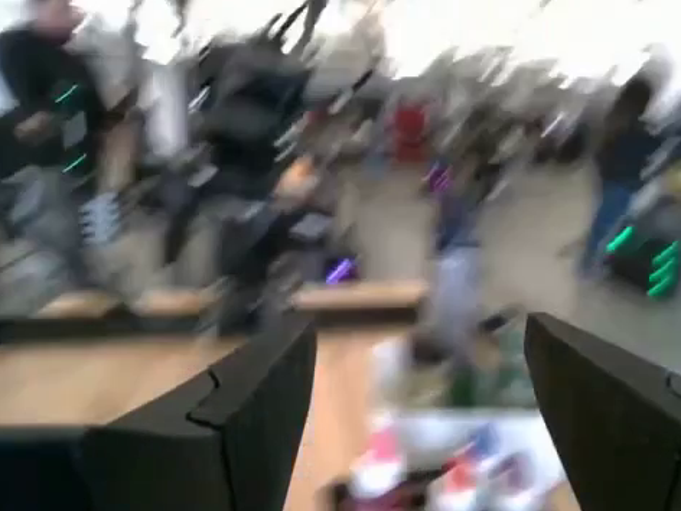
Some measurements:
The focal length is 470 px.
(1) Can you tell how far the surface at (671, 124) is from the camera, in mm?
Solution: Its depth is about 3206 mm.
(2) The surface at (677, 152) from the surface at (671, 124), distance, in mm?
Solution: 233 mm or so.
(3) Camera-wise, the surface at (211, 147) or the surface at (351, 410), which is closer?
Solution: That's the surface at (211, 147).
